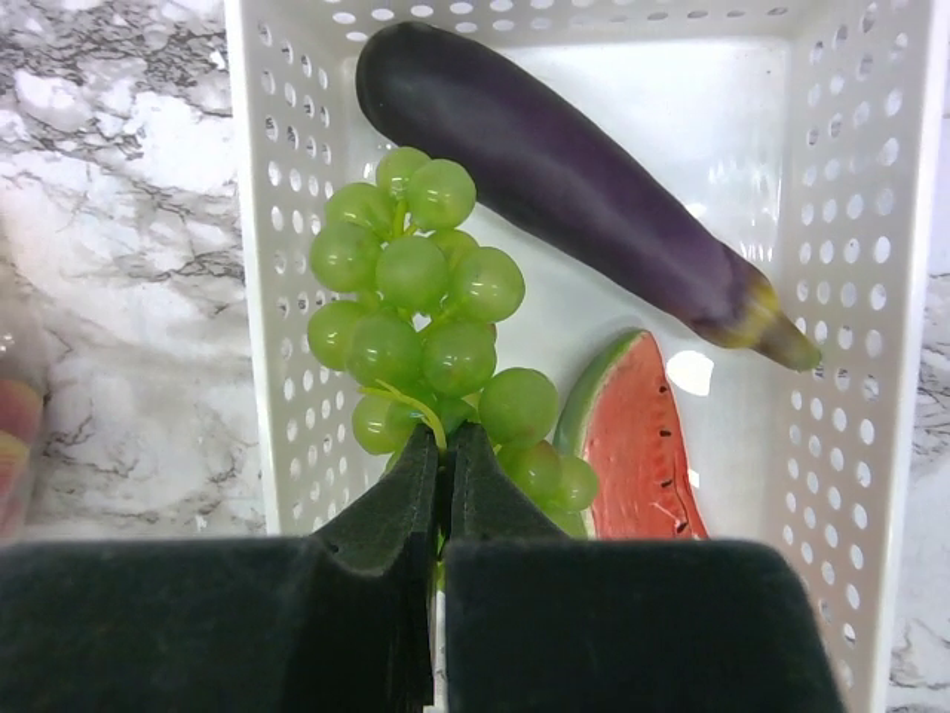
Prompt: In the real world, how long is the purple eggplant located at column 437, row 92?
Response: About 205 millimetres.

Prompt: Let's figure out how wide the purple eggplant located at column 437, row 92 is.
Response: About 43 millimetres.

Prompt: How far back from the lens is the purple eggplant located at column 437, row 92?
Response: About 207 millimetres.

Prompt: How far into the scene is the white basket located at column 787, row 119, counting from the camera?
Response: About 238 millimetres.

